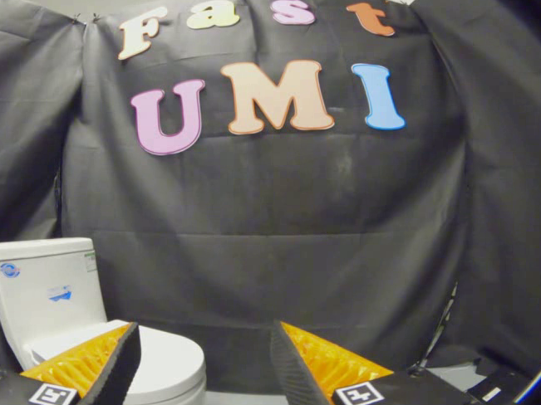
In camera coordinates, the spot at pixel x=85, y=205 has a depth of 85.2 centimetres.
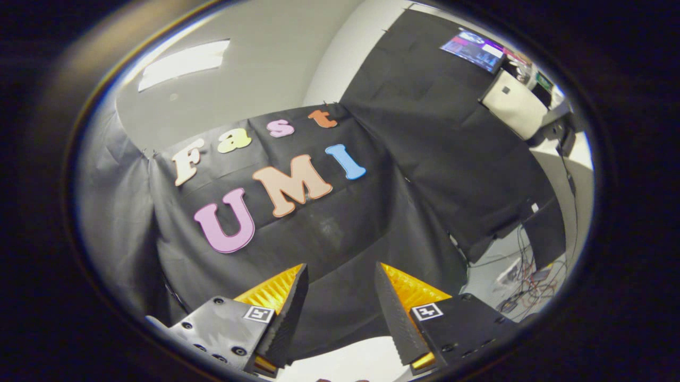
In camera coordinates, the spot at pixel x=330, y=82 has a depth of 149.9 centimetres.
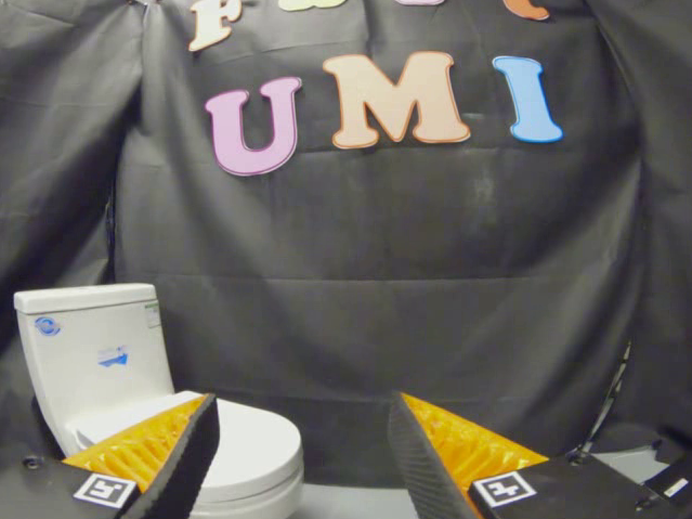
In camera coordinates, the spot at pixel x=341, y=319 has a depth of 85.2 centimetres.
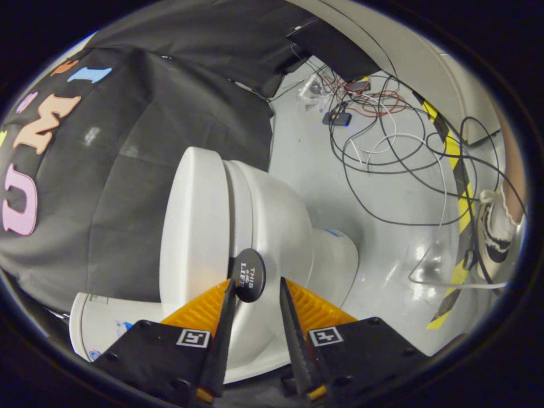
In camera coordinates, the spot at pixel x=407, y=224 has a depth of 31.0 centimetres.
